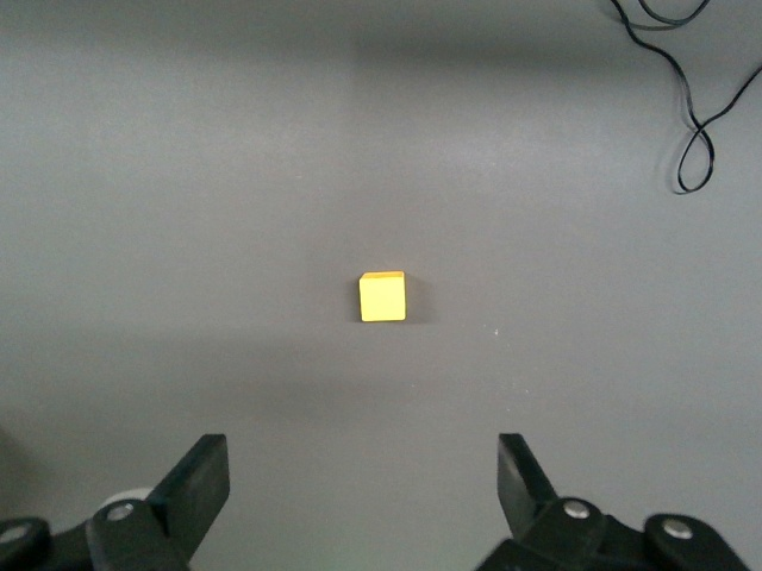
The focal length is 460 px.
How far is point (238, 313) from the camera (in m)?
0.592
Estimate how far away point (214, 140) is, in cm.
55.7
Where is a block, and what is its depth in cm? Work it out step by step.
Pixel: (382, 288)
Edges: (360, 297), (404, 295)
Span in the image = √((404 − 360)² + (297 − 295)²) = 44 px
Physical span ≈ 5.0 cm
Distance from the camera = focal length × physical span / span in the image = 460 × 5.0 / 44 = 52.3 cm
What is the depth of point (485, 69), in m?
0.530
